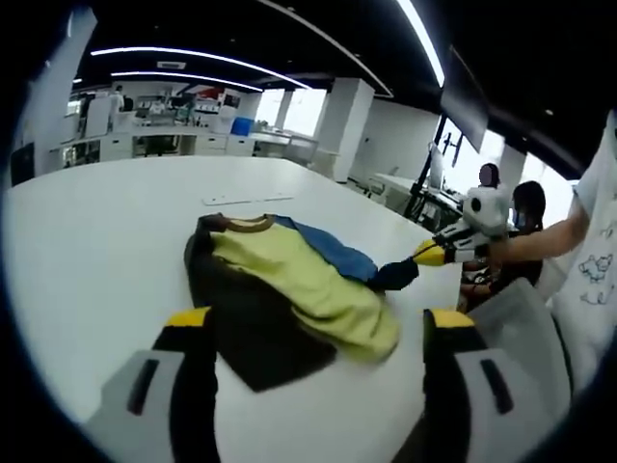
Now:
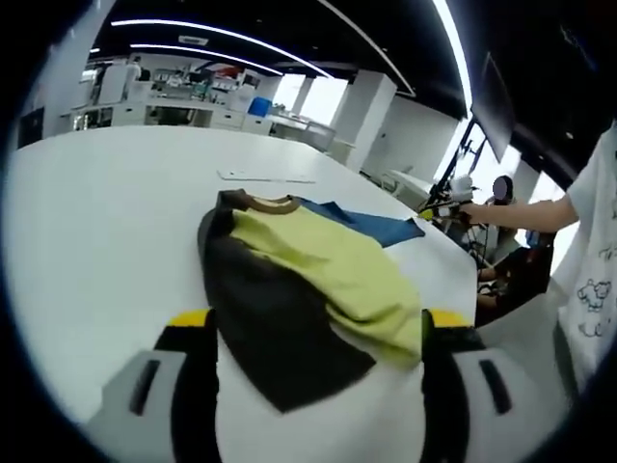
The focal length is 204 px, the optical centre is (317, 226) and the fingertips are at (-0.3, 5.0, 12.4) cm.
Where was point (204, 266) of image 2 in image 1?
[190, 281]
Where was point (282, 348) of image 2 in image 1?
[254, 340]
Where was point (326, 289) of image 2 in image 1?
[288, 293]
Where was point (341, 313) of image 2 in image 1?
[301, 313]
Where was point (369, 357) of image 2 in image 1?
[330, 348]
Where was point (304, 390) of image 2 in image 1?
[273, 374]
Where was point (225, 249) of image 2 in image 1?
[208, 265]
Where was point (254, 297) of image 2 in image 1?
[230, 301]
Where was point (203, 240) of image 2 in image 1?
[189, 260]
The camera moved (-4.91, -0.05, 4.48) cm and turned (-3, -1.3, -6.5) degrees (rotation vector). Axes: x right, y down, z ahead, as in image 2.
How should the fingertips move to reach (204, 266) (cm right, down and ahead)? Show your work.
Same point in image 1: (190, 281)
Lens distortion: too large to triangulate
Estimated depth: about 17.9 cm
Right of the camera: about -11.3 cm
Down from the camera: about 4.1 cm
Offset = (right, down, depth) - fingertips = (-11.3, 4.1, 17.9) - (-0.3, 5.0, 12.4) = (-11.0, -0.9, 5.5) cm
Between the fingers? no
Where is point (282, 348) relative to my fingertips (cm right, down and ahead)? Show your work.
Same point in image 1: (254, 340)
Lens distortion: too large to triangulate
Estimated depth: about 15.4 cm
Right of the camera: about -3.0 cm
Down from the camera: about 10.8 cm
Offset = (right, down, depth) - fingertips = (-3.0, 10.8, 15.4) - (-0.3, 5.0, 12.4) = (-2.7, 5.8, 3.0) cm
Between the fingers? no
